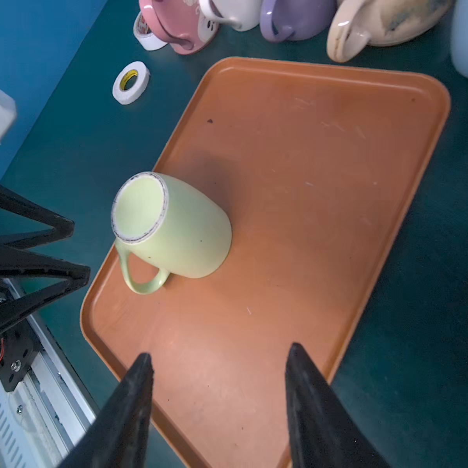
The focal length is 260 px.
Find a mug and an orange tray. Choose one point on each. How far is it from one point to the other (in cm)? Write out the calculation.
Mug: at (171, 226), depth ≈ 22.0 cm
Orange tray: at (303, 143), depth ≈ 27.7 cm
Offset in the image plane ≈ 15.5 cm
Depth offset = 27.7 − 22.0 = 5.7 cm
Distance = √(offset in the image plane² + depth offset²) = √(15.5² + 5.7²) = 16.5 cm
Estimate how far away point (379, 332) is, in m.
0.203
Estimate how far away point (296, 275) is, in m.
0.241
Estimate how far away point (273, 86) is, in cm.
31.7
